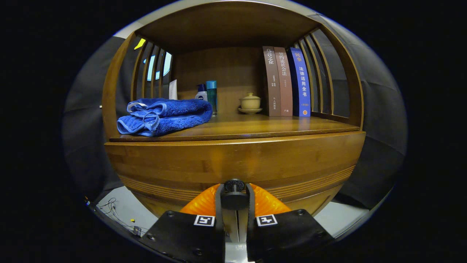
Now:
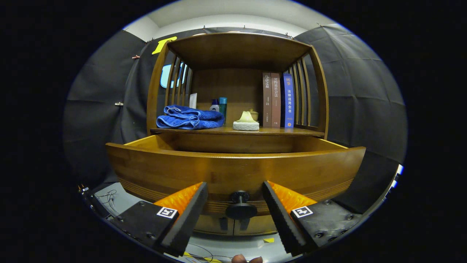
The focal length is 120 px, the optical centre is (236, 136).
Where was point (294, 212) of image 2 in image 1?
on the gripper
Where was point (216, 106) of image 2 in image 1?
[204, 93]
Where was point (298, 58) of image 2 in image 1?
[306, 33]
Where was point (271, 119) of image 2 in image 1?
[280, 106]
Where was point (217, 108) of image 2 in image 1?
[204, 96]
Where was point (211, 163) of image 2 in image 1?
moved
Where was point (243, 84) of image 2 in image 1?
[237, 64]
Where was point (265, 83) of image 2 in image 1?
[268, 59]
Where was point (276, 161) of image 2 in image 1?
moved
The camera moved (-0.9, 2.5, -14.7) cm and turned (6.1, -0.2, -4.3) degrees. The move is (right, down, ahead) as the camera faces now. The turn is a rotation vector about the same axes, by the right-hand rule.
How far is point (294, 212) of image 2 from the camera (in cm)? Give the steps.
Same point in image 1: it moves with the camera, so can't triangulate
Depth ≈ 6.2 cm
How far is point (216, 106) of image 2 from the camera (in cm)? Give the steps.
Same point in image 1: (204, 93)
Lens distortion: too large to triangulate
Depth ≈ 55.8 cm
